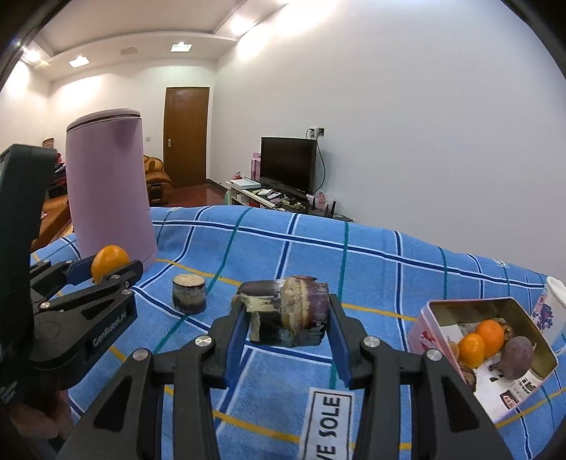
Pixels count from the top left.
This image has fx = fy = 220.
From the lens, the spot at pixel <155, 96> is about 284 centimetres away.
Of the spot at pixel <468, 197> and the spot at pixel <154, 196>, the shallower in depth is the spot at pixel <468, 197>.
The estimated depth of the spot at pixel <371, 178> from the camera is 136 centimetres.
